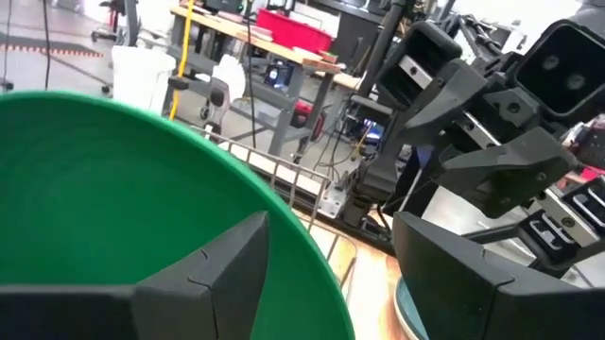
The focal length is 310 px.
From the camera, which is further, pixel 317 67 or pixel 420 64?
pixel 317 67

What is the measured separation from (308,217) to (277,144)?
5.562 ft

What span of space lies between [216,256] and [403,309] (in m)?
0.471

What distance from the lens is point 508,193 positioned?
0.610 ft

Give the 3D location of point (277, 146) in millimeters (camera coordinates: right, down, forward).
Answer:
(-210, -197, 2323)

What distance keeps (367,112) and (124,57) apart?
1999 millimetres

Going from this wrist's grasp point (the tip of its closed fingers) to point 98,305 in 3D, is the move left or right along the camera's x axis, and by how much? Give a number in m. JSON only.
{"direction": "left", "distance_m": 0.034}

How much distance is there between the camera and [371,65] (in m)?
1.116

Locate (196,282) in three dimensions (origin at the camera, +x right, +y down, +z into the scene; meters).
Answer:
(-0.021, 0.021, 0.058)

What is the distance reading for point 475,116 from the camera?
0.692 ft

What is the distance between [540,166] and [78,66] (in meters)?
4.273

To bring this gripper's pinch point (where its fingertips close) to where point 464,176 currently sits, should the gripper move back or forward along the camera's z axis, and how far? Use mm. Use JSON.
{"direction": "forward", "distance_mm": 53}

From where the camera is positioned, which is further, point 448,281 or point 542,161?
point 542,161

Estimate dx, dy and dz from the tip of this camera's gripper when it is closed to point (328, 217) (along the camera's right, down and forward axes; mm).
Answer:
(40, 77, 552)

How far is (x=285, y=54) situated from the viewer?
6.800 ft

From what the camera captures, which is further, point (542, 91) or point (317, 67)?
point (317, 67)

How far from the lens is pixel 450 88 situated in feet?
0.637

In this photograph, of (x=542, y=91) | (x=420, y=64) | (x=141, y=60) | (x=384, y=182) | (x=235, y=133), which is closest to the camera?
(x=542, y=91)

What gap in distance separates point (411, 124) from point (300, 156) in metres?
2.720

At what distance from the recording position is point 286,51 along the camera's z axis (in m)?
2.063

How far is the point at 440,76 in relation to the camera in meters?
0.207

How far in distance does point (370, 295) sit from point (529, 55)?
1.401ft

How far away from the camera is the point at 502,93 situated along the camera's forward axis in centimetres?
19.6

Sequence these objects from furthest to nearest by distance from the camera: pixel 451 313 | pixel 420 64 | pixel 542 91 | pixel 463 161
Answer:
pixel 420 64 → pixel 542 91 → pixel 463 161 → pixel 451 313

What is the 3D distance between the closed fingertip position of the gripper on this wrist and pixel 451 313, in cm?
4.7

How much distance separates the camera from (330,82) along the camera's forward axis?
2573 mm

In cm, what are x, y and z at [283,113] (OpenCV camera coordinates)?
(-16.0, -42.9, 222.5)
